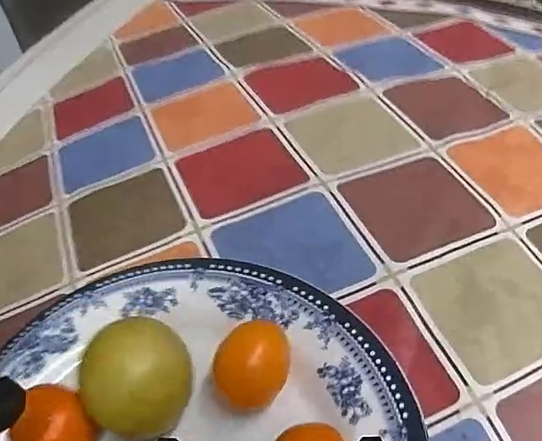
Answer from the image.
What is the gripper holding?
Nothing that can be seen
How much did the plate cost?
Can't tell from the photo
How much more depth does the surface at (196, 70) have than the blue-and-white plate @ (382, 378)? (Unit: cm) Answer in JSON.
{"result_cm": 22.1}
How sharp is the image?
The image is a little soft, but the main objects are still clear.
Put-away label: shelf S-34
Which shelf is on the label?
Shelf S-34
